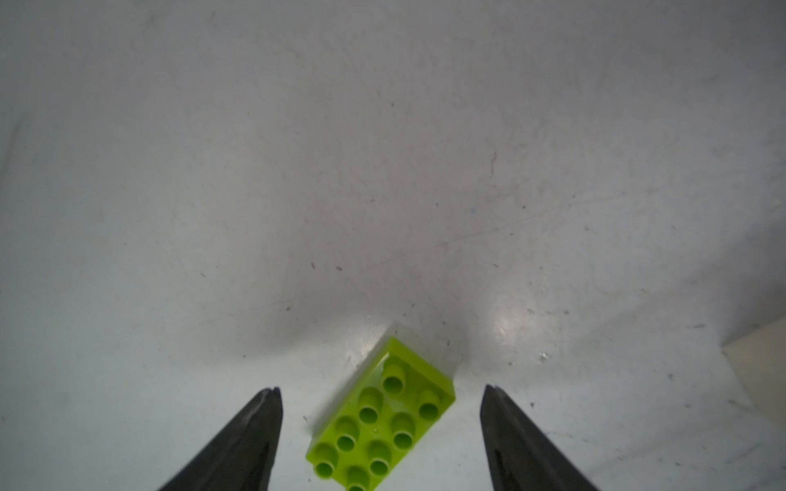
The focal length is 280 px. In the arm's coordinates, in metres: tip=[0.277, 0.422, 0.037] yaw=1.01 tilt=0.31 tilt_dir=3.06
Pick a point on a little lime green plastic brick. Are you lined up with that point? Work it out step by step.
Little lime green plastic brick: at (402, 394)
Spot straight below the gripper: (388, 388)
Offset right in the image ~ 0.004 m
Offset up in the image ~ -0.005 m
Image right, in the arm's axes = (cos(yaw), sin(yaw)) = (cos(1.01), sin(1.01)) = (0.532, 0.847)
Image up, in the arm's axes = (-sin(yaw), cos(yaw)) = (-0.847, 0.532)
Move = offset right * image right + offset up * image up = 0.004 * (0.532, 0.847) + (-0.005) * (-0.847, 0.532) = (0.006, 0.001) m
Goal = tip + move = (0.277, 0.422) + (0.006, 0.001) = (0.283, 0.423) m
Distance to move = sqrt(0.006**2 + 0.001**2) = 0.006 m
Lined up (within 0.02 m)? 0.006 < 0.02, so yes
